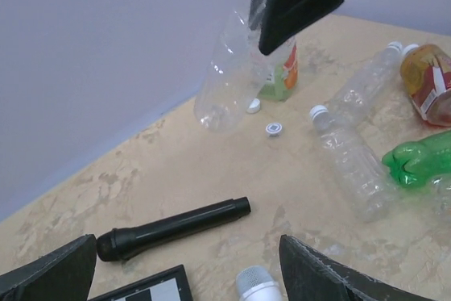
Were the photo reflected across its horizontal midline, where would the bottle at (x=362, y=177) end up, left or right?
Right
If a robot asked for the item further left, in the camera's view, chose wrongly, which did it take, the bottle at (x=362, y=177) or the white microphone?
The bottle
Lowering the maximum range of a depth filter until one of the white microphone or the round white cap at (x=317, y=110) is dropped, which goes first?
The round white cap
Imagine walking toward the camera from a point far beyond both objects along its line of sight. Which would you reach second, the round white cap at (x=317, y=110) or the white microphone?
The white microphone
